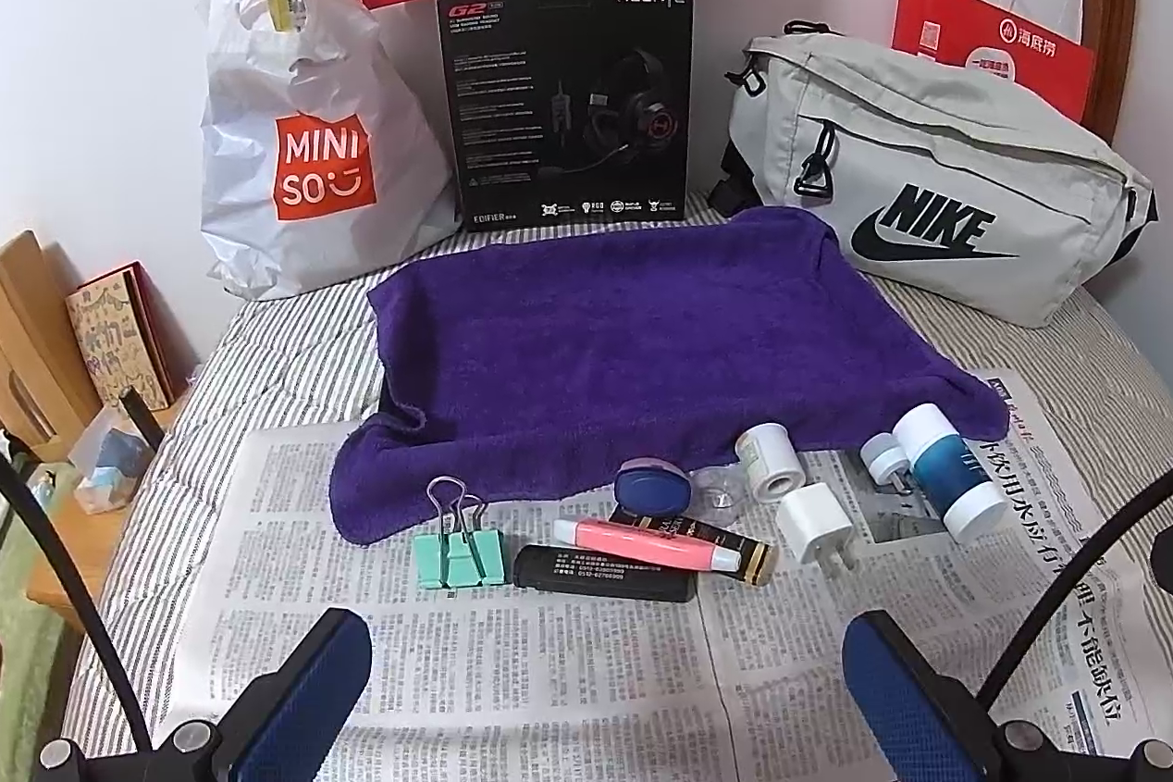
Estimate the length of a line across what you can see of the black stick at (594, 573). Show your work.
True size ≈ 8.4 cm
Opposite edges: (511, 565), (696, 583)
Apparent size = √((696 - 511)² + (583 - 565)²) = 186 px
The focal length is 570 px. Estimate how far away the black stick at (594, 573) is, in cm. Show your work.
Depth = focal length · true size / apparent size = 570 · 8.4 / 186 = 25.7 cm
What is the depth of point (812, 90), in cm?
37.2
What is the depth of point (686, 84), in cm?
40.9
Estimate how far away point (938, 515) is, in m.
0.269
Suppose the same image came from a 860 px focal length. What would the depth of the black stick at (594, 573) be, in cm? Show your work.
Depth = focal length · true size / apparent size = 860 · 8.4 / 186 = 38.8 cm
